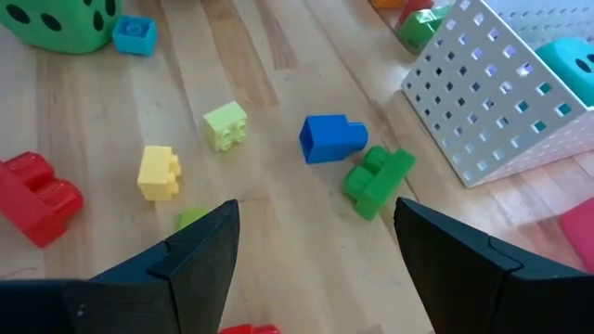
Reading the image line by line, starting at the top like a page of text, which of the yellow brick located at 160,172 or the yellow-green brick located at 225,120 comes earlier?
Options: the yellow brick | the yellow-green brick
the yellow-green brick
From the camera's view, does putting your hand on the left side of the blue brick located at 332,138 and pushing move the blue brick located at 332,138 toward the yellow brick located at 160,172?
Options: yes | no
no
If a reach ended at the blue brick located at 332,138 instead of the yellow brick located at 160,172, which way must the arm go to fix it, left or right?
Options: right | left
left
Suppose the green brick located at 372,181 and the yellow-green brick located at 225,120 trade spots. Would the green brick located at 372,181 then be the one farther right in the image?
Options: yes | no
no
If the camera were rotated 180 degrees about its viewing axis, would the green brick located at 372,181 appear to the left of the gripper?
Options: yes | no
yes
